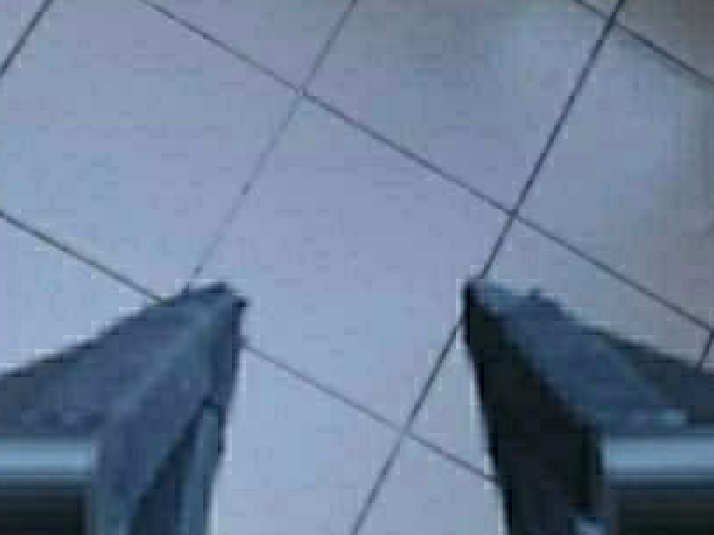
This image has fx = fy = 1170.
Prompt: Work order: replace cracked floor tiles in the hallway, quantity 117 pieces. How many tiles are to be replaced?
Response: The work order calls for 117 tiles to be replaced.

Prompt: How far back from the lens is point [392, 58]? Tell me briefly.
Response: Looks like 1.35 m.

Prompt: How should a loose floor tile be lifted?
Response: Pry it up gently from one edge and support it underneath so it doesn't crack.

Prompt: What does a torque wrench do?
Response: It tightens a bolt or nut to a set amount of torque.

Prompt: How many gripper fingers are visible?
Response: Two

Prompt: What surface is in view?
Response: A pale tiled floor

